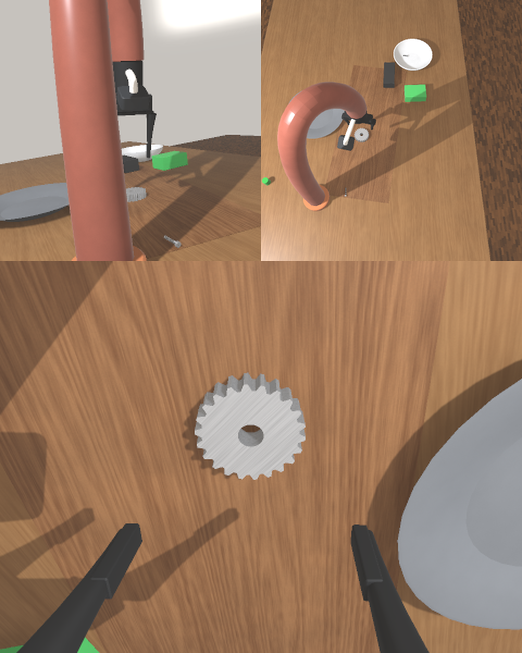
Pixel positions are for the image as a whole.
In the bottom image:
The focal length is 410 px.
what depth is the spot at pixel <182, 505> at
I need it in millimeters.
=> 249
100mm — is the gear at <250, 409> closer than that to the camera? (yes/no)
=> No
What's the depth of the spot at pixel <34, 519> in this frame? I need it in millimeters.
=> 253
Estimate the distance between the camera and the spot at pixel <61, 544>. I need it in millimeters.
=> 265
